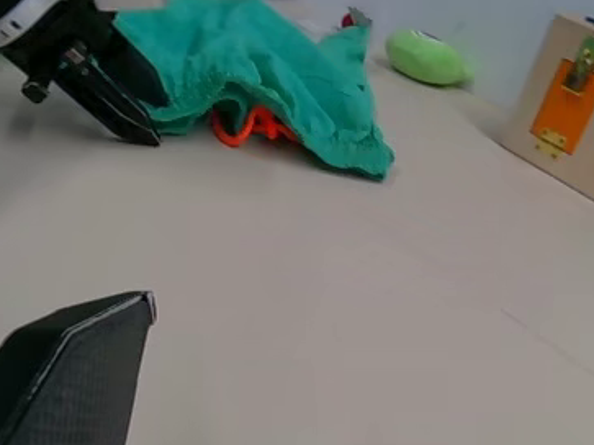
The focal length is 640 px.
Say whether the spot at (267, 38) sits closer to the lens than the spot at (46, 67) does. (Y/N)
N.

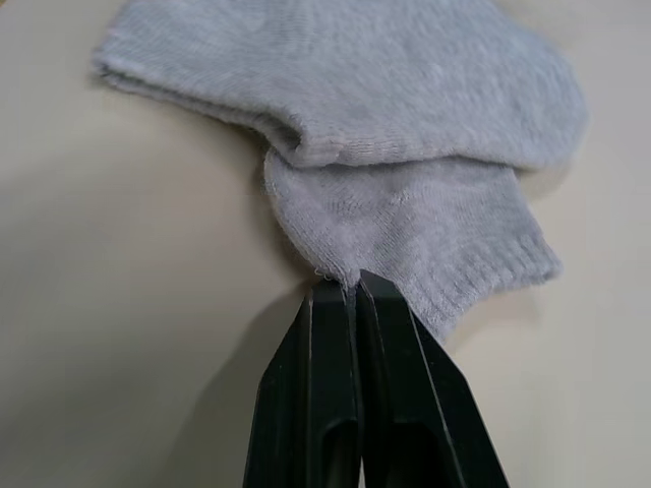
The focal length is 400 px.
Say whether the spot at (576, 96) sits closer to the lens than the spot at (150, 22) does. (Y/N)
N.

